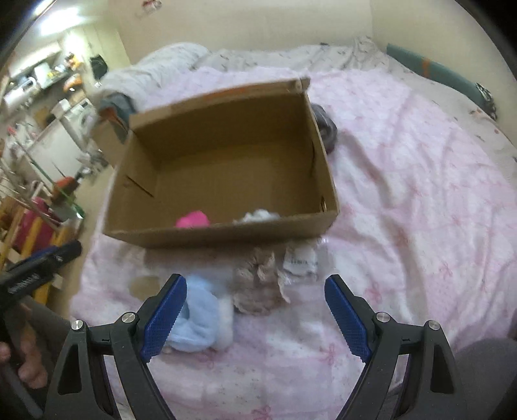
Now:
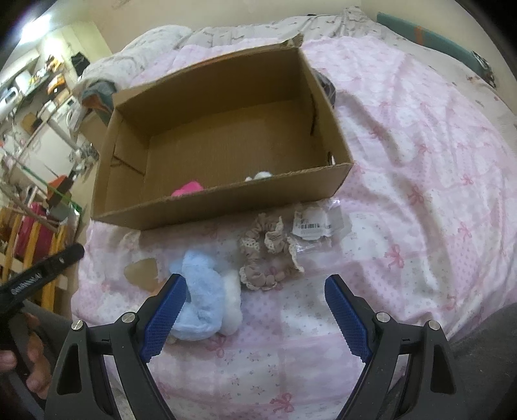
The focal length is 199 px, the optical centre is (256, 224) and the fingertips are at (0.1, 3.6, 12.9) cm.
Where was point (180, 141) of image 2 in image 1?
[189, 170]
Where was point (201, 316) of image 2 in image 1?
[197, 331]
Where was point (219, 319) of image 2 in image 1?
[213, 335]
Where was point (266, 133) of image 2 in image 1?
[268, 171]
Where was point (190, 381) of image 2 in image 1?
[181, 387]
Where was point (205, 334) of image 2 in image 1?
[199, 347]
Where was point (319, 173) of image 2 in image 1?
[309, 219]
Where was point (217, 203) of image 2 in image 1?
[219, 236]
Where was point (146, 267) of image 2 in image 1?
[149, 285]
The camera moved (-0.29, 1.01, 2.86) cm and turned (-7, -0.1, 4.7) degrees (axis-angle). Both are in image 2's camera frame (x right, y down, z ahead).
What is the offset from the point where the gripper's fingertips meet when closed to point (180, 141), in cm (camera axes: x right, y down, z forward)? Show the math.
Same point in image 1: (189, 170)
Lens distortion: too large to triangulate
Estimated depth ≈ 29.2 cm
Right of the camera ≈ -12.6 cm
Down from the camera ≈ -13.7 cm
Offset = (right, down, depth) - fingertips = (-12.6, -13.7, 29.2) - (0.1, 3.6, 12.9) = (-12.7, -17.3, 16.3) cm
Between the fingers? no
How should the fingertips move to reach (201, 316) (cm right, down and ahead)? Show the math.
Same point in image 1: (197, 331)
Lens distortion: too large to triangulate
Estimated depth ≈ 14.9 cm
Right of the camera ≈ -4.6 cm
Down from the camera ≈ 7.7 cm
Offset = (right, down, depth) - fingertips = (-4.6, 7.7, 14.9) - (0.1, 3.6, 12.9) = (-4.7, 4.1, 2.0) cm
Between the fingers? no
